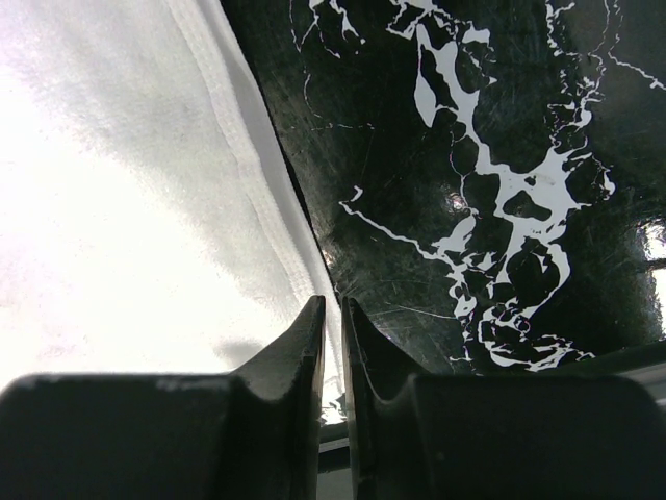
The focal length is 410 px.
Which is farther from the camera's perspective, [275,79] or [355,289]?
[355,289]

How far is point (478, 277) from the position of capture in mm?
168

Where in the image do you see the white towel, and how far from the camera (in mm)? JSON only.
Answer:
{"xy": [125, 208], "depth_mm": 165}

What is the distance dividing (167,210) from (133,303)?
5.8 centimetres

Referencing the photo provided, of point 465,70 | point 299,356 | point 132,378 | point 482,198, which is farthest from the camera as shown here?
point 482,198

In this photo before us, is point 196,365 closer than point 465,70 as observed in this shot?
No

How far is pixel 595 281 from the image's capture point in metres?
0.164

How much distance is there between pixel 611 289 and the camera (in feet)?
0.543

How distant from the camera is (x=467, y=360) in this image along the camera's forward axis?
0.639 feet

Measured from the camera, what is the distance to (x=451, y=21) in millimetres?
119

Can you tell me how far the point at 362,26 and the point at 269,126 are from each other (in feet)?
0.145

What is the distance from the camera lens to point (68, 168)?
157mm

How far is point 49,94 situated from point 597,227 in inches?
8.05

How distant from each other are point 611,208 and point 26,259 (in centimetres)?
24.6

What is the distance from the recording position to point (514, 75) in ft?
0.412

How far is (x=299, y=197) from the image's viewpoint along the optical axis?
156 millimetres

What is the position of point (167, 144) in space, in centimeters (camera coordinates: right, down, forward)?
(-6.2, -4.0, 14.8)

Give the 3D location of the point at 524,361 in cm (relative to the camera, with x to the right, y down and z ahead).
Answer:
(8.9, 5.1, 19.2)
